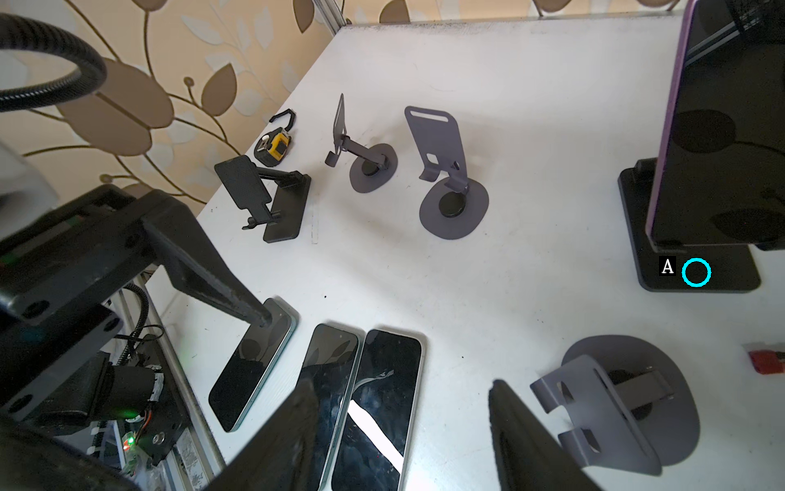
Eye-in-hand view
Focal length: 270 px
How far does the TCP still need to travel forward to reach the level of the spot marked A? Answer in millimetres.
approx. 120 millimetres
